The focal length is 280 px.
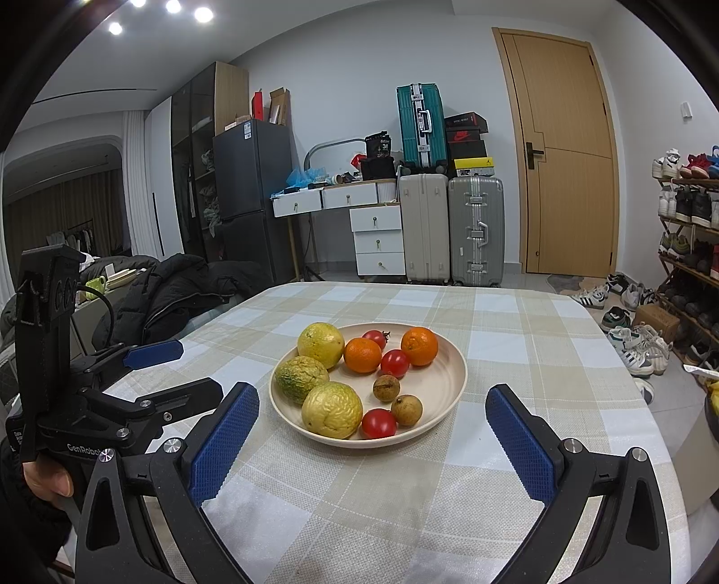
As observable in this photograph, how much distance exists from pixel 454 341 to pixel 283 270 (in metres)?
2.203

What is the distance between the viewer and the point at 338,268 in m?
2.589

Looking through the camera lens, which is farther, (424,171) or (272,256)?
(272,256)

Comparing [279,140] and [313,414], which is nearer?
[313,414]

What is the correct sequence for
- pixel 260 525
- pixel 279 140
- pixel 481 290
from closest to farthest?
pixel 260 525, pixel 481 290, pixel 279 140

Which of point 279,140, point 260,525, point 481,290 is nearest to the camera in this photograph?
point 260,525

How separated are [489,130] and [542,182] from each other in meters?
0.604

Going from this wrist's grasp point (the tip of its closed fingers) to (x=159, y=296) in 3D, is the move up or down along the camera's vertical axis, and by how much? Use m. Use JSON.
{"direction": "up", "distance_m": 0.081}

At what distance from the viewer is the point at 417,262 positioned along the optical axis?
6.061 feet

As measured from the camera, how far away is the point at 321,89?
1929 millimetres

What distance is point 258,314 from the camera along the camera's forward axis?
0.497 m

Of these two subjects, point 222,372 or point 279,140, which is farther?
point 279,140

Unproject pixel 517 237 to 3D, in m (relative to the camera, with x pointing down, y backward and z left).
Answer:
(-0.617, -2.035, -1.223)

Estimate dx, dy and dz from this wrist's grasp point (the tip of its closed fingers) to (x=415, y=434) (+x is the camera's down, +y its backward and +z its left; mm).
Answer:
(54, -58, -30)

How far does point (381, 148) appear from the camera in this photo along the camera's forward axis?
5.392 feet

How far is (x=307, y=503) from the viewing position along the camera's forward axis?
0.157 meters

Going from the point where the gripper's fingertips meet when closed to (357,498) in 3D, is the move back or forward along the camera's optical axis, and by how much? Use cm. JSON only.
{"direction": "forward", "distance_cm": 3.1}

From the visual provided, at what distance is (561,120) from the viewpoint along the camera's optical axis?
57.47 inches

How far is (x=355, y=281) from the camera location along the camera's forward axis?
2218 mm

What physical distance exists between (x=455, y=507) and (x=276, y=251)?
235.5cm

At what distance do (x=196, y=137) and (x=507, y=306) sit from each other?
127.25 inches

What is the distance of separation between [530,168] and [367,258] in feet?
5.090

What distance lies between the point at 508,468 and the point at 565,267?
8.105 feet

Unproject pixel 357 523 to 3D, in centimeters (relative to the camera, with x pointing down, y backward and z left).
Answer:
(13.9, -14.1, 1.0)

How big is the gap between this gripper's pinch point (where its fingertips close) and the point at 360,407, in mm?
92

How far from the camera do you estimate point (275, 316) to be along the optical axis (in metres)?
0.485

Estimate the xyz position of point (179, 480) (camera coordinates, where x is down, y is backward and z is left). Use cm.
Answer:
(4.4, -4.8, 5.0)
